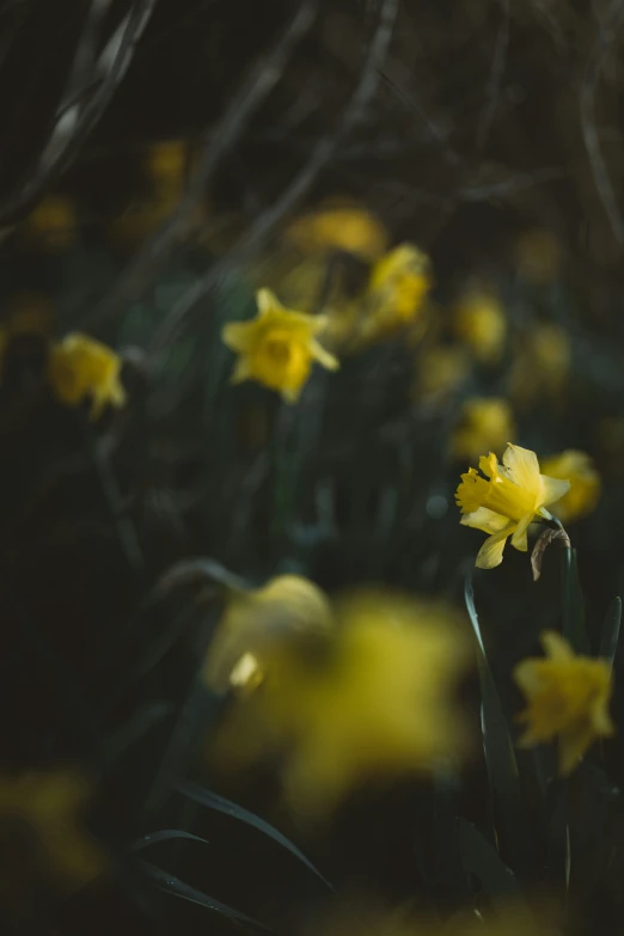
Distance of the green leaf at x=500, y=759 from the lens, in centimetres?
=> 70.1 cm.
